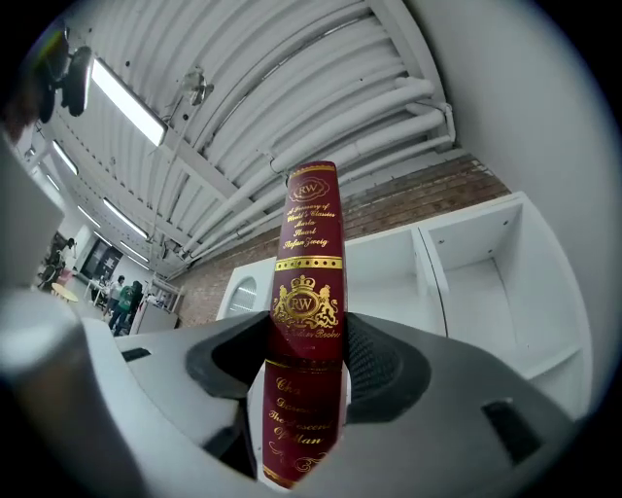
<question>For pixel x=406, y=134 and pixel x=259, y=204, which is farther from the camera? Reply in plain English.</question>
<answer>Of pixel x=406, y=134 and pixel x=259, y=204, the one with the larger depth is pixel x=259, y=204.</answer>
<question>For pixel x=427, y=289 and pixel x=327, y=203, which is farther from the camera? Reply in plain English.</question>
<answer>Of pixel x=427, y=289 and pixel x=327, y=203, the one with the larger depth is pixel x=427, y=289.</answer>
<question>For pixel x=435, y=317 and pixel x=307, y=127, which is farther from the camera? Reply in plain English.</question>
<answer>Of pixel x=435, y=317 and pixel x=307, y=127, the one with the larger depth is pixel x=307, y=127.</answer>
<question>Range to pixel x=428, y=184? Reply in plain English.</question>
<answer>The camera is separated from pixel x=428, y=184 by 64.7 centimeters.</answer>
